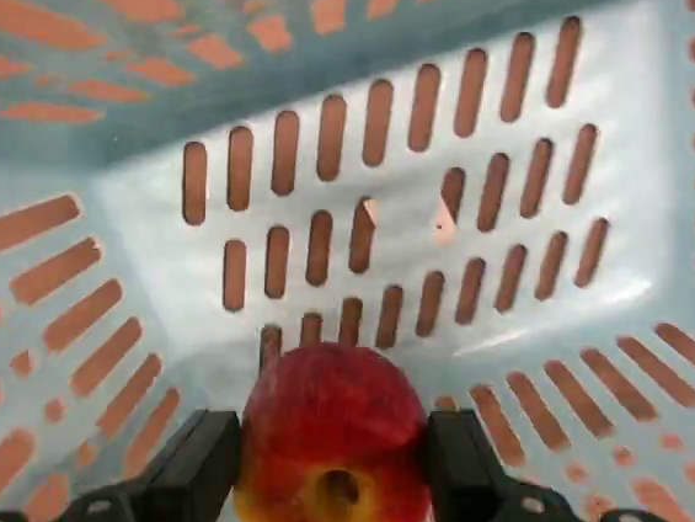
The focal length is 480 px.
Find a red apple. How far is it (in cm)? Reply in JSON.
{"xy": [331, 447], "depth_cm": 12.1}
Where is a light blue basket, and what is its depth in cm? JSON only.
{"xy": [375, 219], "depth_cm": 23.0}
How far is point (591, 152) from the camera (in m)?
0.226
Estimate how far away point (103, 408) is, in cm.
18.0
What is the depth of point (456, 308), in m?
0.250
